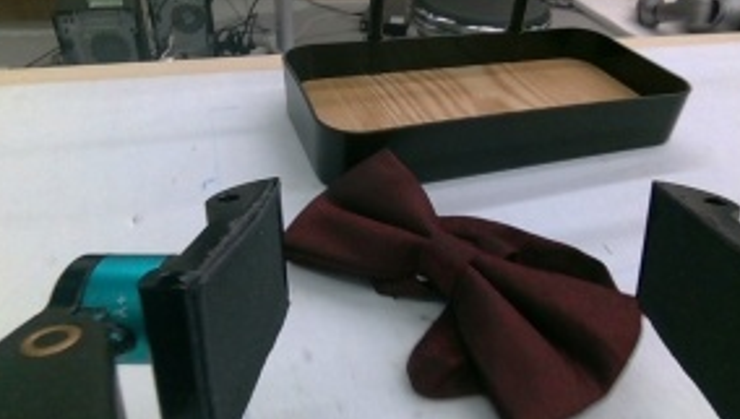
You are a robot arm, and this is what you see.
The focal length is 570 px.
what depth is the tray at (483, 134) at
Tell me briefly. Looks like 24.9 cm.
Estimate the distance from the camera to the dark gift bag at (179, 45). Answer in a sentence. This photo doesn't show any dark gift bag.
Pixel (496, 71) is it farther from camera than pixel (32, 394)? Yep
